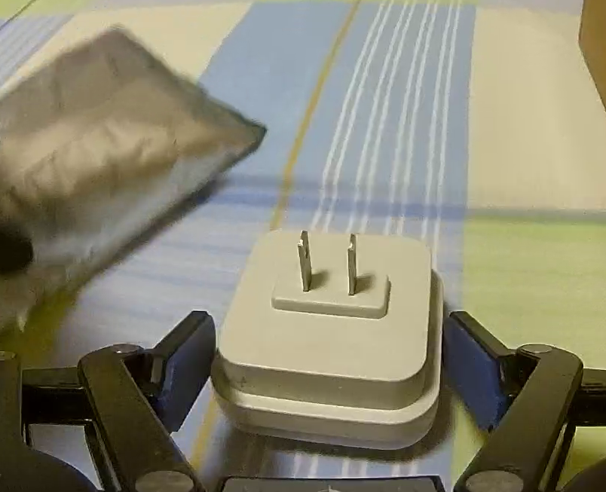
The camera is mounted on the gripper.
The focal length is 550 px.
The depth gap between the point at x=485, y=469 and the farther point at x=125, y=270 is 150 mm.
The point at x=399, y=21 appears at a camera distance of 305 mm.
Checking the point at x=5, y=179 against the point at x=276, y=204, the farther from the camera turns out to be the point at x=276, y=204.
